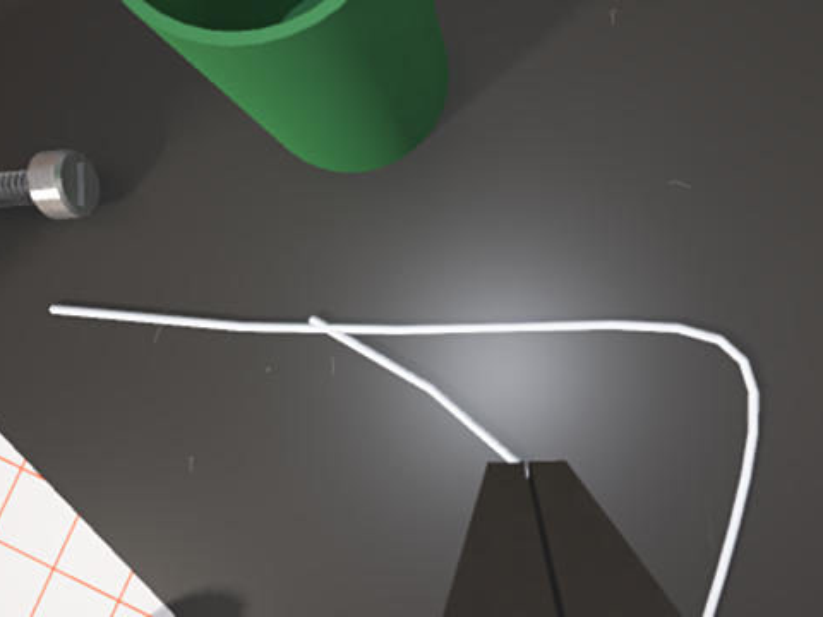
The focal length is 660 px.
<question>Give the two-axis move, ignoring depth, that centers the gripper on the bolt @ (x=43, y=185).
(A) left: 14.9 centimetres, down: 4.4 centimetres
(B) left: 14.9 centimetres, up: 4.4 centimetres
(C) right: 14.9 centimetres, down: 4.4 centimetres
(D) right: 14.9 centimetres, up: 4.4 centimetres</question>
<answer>B</answer>
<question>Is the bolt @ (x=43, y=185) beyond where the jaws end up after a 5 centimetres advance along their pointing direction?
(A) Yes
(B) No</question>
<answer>A</answer>
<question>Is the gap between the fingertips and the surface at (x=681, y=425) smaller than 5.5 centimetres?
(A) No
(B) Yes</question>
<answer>A</answer>
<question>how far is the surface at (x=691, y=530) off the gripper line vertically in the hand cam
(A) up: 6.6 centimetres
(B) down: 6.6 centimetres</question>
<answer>B</answer>
